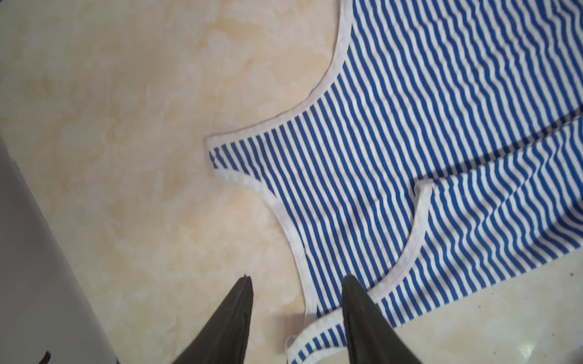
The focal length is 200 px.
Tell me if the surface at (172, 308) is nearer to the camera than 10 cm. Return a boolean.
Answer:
false
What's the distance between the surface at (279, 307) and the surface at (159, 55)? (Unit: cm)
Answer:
around 29.9 cm
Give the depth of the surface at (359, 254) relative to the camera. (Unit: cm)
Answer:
around 21.8 cm
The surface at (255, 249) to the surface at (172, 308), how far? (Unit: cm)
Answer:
around 12.2 cm
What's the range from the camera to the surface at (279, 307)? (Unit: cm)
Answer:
around 22.8 cm
